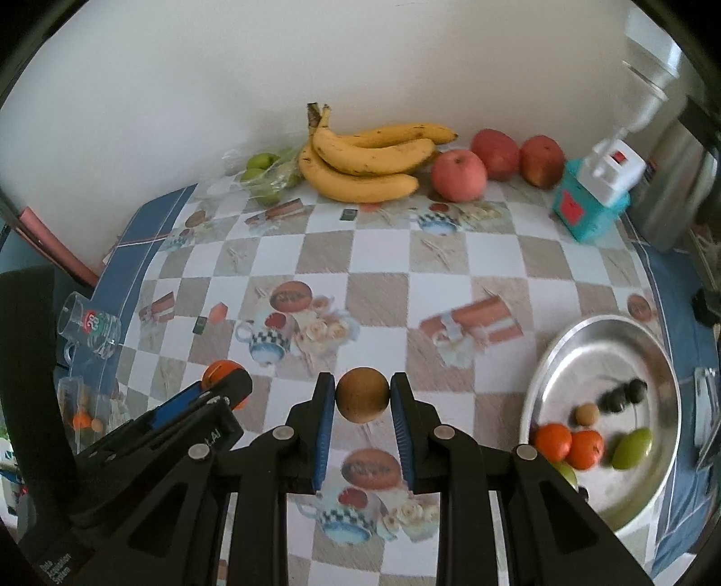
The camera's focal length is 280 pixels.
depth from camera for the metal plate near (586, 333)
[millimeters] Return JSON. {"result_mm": 206}
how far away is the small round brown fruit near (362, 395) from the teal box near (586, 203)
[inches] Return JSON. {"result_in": 13.0}
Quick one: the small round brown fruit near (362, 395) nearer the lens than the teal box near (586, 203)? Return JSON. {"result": true}
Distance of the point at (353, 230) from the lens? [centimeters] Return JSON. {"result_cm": 33.2}
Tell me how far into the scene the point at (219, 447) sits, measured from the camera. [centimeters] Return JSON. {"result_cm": 9.4}
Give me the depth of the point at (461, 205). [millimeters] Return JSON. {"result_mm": 326}
